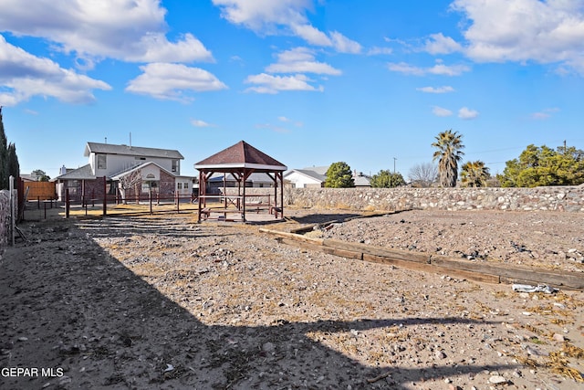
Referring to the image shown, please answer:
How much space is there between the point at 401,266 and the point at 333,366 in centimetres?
392

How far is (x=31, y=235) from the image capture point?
34.1 feet

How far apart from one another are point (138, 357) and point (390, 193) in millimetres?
18640

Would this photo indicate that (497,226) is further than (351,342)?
Yes

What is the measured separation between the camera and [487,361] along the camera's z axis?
121 inches

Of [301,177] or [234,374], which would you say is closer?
[234,374]

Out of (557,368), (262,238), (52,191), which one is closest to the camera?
(557,368)

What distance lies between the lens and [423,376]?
2.86 m

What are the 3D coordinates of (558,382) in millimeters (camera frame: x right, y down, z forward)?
(2185, 1532, 2760)

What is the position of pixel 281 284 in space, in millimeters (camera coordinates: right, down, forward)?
(-169, 1436, 5414)

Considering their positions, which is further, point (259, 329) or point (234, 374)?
point (259, 329)

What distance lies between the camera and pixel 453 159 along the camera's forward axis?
33188 millimetres

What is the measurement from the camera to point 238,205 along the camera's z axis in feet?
59.0

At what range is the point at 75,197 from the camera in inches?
1228

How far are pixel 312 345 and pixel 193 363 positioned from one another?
1.16 metres

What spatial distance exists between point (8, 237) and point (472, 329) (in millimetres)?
10827

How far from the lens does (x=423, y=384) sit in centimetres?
275

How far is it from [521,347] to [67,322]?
4966 mm

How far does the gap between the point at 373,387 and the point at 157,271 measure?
4669mm

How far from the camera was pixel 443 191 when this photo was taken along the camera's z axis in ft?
61.0

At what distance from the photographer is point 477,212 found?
1633cm

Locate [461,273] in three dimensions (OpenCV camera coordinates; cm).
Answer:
(291, 135, 580)

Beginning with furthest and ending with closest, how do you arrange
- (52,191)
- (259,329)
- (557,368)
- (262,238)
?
(52,191) → (262,238) → (259,329) → (557,368)
